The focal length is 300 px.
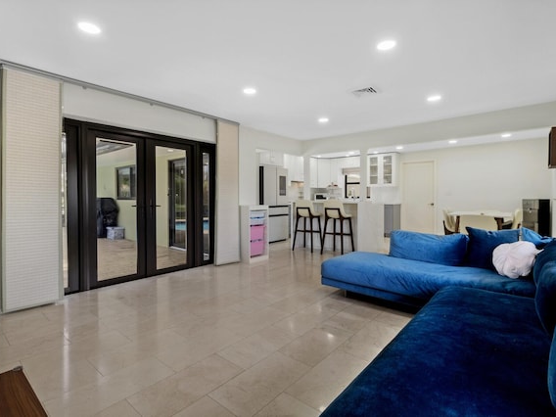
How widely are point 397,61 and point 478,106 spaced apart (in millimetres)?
2261

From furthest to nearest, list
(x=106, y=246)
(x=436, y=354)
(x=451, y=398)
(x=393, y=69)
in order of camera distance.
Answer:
1. (x=106, y=246)
2. (x=393, y=69)
3. (x=436, y=354)
4. (x=451, y=398)

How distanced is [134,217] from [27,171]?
1.39 meters

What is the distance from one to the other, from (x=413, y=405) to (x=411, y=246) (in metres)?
2.74

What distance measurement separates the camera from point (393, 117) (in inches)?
201

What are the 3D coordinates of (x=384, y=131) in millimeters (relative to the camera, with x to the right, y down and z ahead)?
(2029, -1475, 5863)

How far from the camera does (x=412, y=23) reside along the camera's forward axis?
2395 mm

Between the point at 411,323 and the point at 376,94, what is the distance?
309 centimetres

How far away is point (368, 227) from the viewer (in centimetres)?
586

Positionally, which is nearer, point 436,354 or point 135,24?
point 436,354

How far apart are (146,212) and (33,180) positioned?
4.71 feet

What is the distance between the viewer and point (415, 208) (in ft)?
27.6

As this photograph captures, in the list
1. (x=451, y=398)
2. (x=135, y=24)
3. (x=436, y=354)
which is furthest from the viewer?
(x=135, y=24)

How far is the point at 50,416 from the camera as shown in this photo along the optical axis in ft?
5.24

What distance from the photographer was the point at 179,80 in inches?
136

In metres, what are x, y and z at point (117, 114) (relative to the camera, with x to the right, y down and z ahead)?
(-2.07, -1.22, 3.83)

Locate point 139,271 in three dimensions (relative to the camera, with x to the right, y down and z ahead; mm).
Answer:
(-2008, 912, 4297)

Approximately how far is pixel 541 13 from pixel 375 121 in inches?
121

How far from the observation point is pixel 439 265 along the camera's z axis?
323cm

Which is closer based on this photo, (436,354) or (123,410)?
(436,354)

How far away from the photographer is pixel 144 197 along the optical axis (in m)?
4.28

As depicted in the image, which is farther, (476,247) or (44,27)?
(476,247)

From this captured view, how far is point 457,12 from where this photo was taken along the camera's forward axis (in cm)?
226
